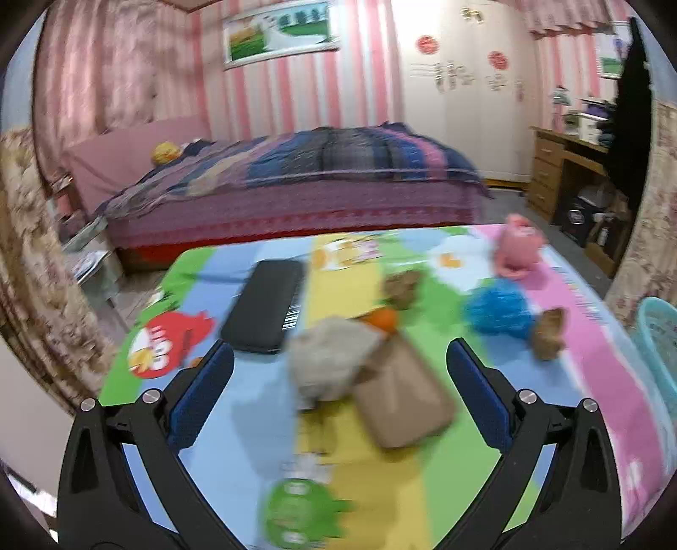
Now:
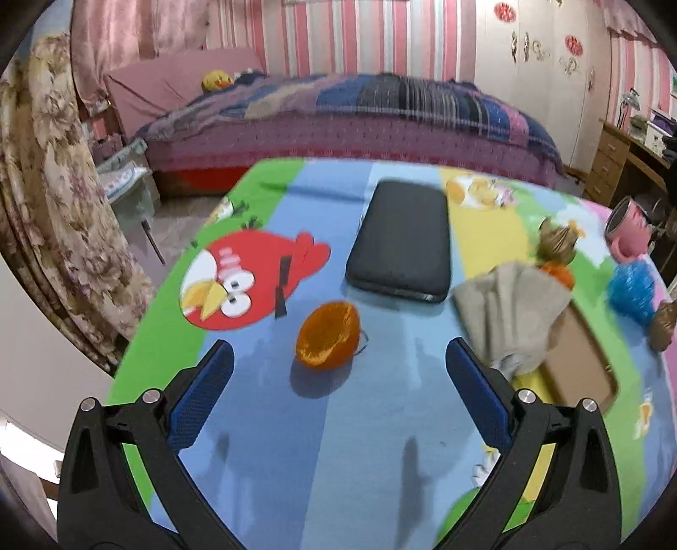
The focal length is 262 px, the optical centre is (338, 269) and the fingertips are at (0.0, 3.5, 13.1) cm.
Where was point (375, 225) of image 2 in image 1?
[241, 301]
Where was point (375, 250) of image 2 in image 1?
[239, 320]
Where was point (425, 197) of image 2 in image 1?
[280, 273]
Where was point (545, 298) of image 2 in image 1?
[350, 343]
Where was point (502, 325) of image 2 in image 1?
[305, 367]
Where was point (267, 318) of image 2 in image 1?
[174, 370]
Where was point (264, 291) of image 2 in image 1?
[175, 352]
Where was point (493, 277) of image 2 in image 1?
[311, 331]
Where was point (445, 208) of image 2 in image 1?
[299, 277]
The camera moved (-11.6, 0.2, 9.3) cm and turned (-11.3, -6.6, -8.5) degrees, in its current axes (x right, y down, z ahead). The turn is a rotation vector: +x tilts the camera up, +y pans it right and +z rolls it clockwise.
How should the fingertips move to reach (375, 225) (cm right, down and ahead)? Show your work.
In image 1: (241, 301)
Lens distortion: too large to triangulate
Depth by eye: about 22.6 cm
Right of the camera = (x - centre x) * depth / focal length = (375 - 338) * 22.6 / 262 = 3.2 cm
Down from the camera = (y - centre y) * depth / focal length = (225 - 269) * 22.6 / 262 = -3.8 cm
Offset = (right, down, depth) - fingertips = (3.2, -3.8, 22.6) - (0.0, 3.5, 13.1) = (3.2, -7.3, 9.5) cm
Between the fingers? no
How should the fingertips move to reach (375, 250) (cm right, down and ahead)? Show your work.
In image 1: (239, 320)
Lens distortion: too large to triangulate
Depth by eye: about 20.5 cm
Right of the camera = (x - centre x) * depth / focal length = (375 - 338) * 20.5 / 262 = 2.9 cm
Down from the camera = (y - centre y) * depth / focal length = (250 - 269) * 20.5 / 262 = -1.5 cm
Offset = (right, down, depth) - fingertips = (2.9, -1.5, 20.5) - (0.0, 3.5, 13.1) = (2.9, -5.0, 7.4) cm
Between the fingers? no
